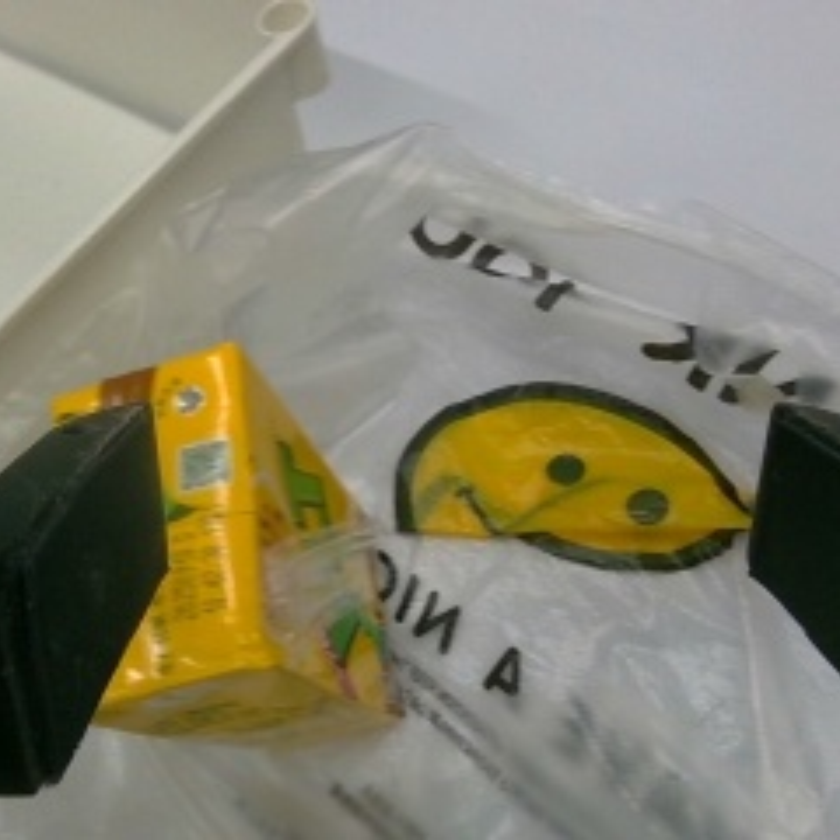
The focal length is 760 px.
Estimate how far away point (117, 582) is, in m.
0.083
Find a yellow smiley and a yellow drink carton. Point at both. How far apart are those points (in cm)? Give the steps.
Yellow smiley: at (547, 463), depth ≈ 23.6 cm
Yellow drink carton: at (253, 666), depth ≈ 12.1 cm
Difference across the image ≈ 7.2 cm
Depth difference = 23.6 − 12.1 = 11.5 cm
Total distance = √(difference across the image² + depth difference²) = √(7.2² + 11.5²) = 13.6 cm
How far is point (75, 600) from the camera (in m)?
0.074
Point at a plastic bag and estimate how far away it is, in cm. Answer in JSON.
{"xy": [631, 708], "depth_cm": 20.2}
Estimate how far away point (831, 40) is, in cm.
29.4
